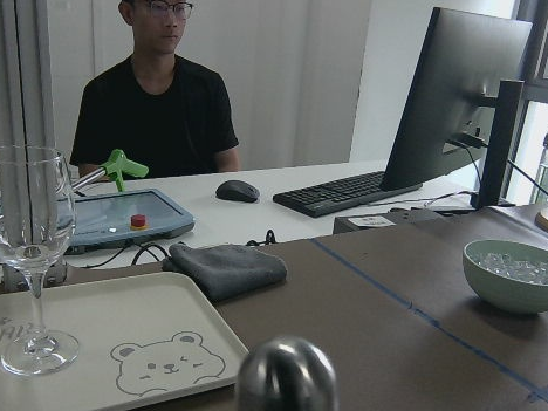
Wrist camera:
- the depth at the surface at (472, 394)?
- 51.1 centimeters
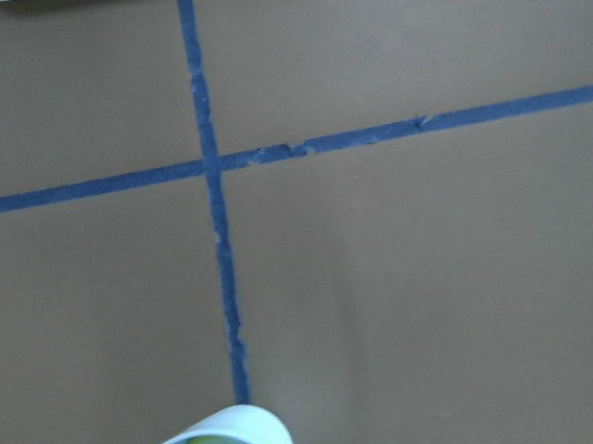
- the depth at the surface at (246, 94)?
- 29.9 centimeters
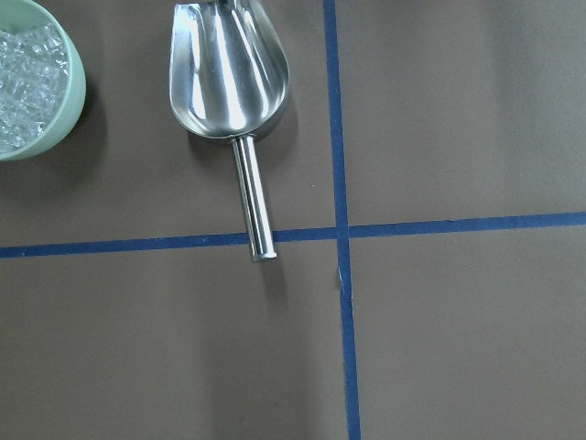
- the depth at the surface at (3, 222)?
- 38.5 centimeters
